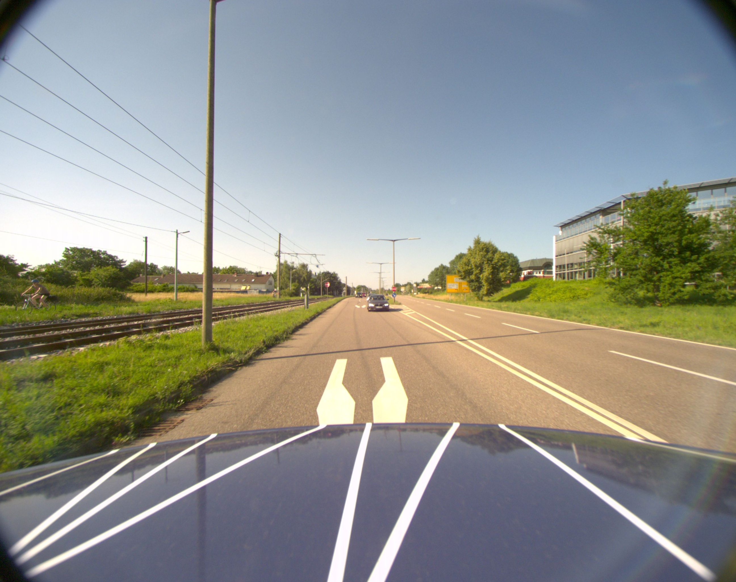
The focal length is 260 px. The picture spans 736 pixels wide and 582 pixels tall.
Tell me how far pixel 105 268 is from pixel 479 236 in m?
99.8

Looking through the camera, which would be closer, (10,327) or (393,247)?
(10,327)

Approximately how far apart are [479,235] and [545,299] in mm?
12650

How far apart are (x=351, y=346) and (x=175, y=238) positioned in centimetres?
2908

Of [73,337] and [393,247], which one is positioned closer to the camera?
[73,337]

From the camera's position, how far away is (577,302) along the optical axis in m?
28.5

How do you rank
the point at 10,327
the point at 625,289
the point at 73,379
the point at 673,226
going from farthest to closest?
the point at 625,289 > the point at 673,226 > the point at 10,327 > the point at 73,379

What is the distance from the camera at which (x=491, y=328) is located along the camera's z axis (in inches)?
472

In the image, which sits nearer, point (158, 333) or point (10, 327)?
point (158, 333)

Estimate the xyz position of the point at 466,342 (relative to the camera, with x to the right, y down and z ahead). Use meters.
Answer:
(3.28, 1.64, 8.76)

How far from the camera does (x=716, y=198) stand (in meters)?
38.5

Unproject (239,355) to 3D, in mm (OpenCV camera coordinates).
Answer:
(-3307, 1556, 6567)

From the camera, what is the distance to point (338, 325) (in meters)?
13.8

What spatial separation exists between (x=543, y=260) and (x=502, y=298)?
35604 millimetres

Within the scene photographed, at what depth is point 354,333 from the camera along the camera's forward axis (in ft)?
35.4

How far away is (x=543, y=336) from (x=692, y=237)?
1867 centimetres

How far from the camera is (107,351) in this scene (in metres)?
5.70

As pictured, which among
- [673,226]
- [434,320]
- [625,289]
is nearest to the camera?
[434,320]

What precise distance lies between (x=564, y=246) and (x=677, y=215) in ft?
133

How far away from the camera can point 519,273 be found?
2508 inches

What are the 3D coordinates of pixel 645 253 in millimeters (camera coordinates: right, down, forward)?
(21139, -3052, 19814)

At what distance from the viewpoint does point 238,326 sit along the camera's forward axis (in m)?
9.75

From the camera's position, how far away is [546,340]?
28.7ft
